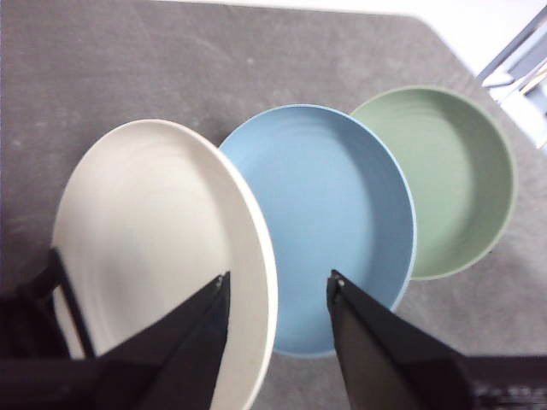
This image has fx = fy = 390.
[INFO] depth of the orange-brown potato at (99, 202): Not in frame
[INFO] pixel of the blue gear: No blue gear in view
[INFO] further back: the blue plate at (329, 206) or point (136, 231): The blue plate at (329, 206)
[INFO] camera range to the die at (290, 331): Not in view
[INFO] green plate position in the image: (444, 189)
[INFO] closest to lens, point (209, 218) or point (182, 26): Point (209, 218)
[INFO] closest to lens, point (8, 361) or point (82, 307): Point (8, 361)
